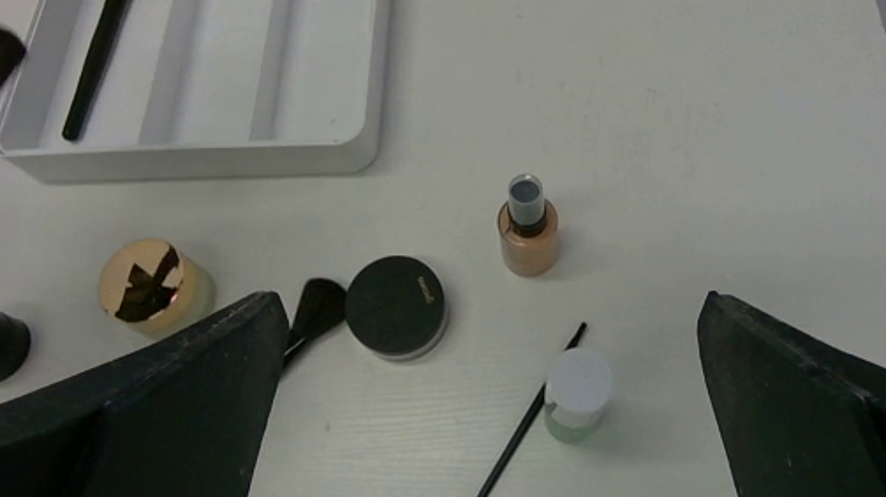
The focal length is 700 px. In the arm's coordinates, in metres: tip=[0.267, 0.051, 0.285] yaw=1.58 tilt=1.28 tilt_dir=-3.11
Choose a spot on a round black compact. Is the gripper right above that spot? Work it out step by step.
Round black compact: at (397, 305)
Where the gripper would land: (526, 447)
Error right in the image ≈ -0.077 m
Error up in the image ≈ 0.081 m
Image right, in the arm's axes = (cos(yaw), sin(yaw)) = (cos(1.58), sin(1.58)) = (-0.009, 1.000)
Image up, in the arm's axes = (-sin(yaw), cos(yaw)) = (-1.000, -0.009)
Move = error right · image right + error up · image up = -0.077 · (-0.009, 1.000) + 0.081 · (-1.000, -0.009) = (-0.080, -0.078) m
Target = tip + move = (0.267, 0.051) + (-0.080, -0.078) = (0.187, -0.027) m
Length of the move = √((-0.080)² + (-0.078)²) = 0.112 m
Lined up (within 0.02 m)? 0.112 ≥ 0.02, so no
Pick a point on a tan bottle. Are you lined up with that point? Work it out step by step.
Tan bottle: at (527, 233)
Where the gripper would land: (526, 447)
Error right in the image ≈ 0.004 m
Error up in the image ≈ 0.112 m
Image right, in the arm's axes = (cos(yaw), sin(yaw)) = (cos(1.58), sin(1.58)) = (-0.009, 1.000)
Image up, in the arm's axes = (-sin(yaw), cos(yaw)) = (-1.000, -0.009)
Move = error right · image right + error up · image up = 0.004 · (-0.009, 1.000) + 0.112 · (-1.000, -0.009) = (-0.112, 0.003) m
Target = tip + move = (0.267, 0.051) + (-0.112, 0.003) = (0.155, 0.054) m
Length of the move = √((-0.112)² + 0.003²) = 0.112 m
Lined up (within 0.02 m)? 0.112 ≥ 0.02, so no
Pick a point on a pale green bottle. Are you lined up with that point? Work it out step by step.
Pale green bottle: at (576, 395)
Where the gripper would land: (526, 447)
Error right in the image ≈ 0.026 m
Error up in the image ≈ 0.010 m
Image right, in the arm's axes = (cos(yaw), sin(yaw)) = (cos(1.58), sin(1.58)) = (-0.009, 1.000)
Image up, in the arm's axes = (-sin(yaw), cos(yaw)) = (-1.000, -0.009)
Move = error right · image right + error up · image up = 0.026 · (-0.009, 1.000) + 0.010 · (-1.000, -0.009) = (-0.010, 0.026) m
Target = tip + move = (0.267, 0.051) + (-0.010, 0.026) = (0.257, 0.077) m
Length of the move = √((-0.010)² + 0.026²) = 0.028 m
Lined up (within 0.02 m)? 0.028 ≥ 0.02, so no
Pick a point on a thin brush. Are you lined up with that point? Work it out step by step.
Thin brush: at (499, 471)
Where the gripper would land: (526, 447)
Error right in the image ≈ -0.016 m
Error up in the image ≈ -0.014 m
Image right, in the arm's axes = (cos(yaw), sin(yaw)) = (cos(1.58), sin(1.58)) = (-0.009, 1.000)
Image up, in the arm's axes = (-sin(yaw), cos(yaw)) = (-1.000, -0.009)
Move = error right · image right + error up · image up = -0.016 · (-0.009, 1.000) + (-0.014) · (-1.000, -0.009) = (0.014, -0.016) m
Target = tip + move = (0.267, 0.051) + (0.014, -0.016) = (0.281, 0.035) m
Length of the move = √(0.014² + (-0.016)²) = 0.021 m
Lined up (within 0.02 m)? 0.021 ≥ 0.02, so no
